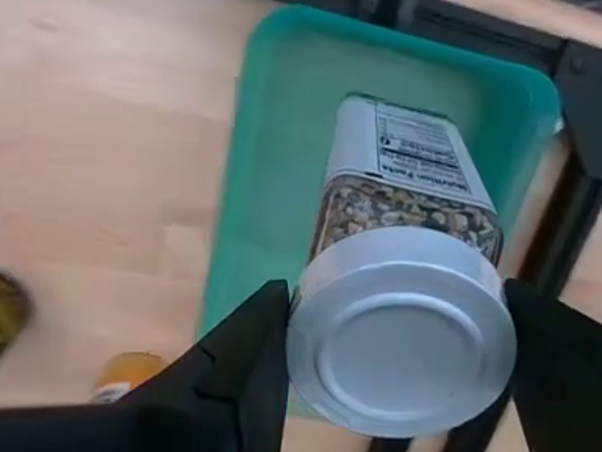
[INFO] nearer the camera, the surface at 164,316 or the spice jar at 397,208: The spice jar at 397,208.
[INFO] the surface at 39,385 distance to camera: 0.322 metres.
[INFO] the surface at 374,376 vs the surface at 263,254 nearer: The surface at 374,376.
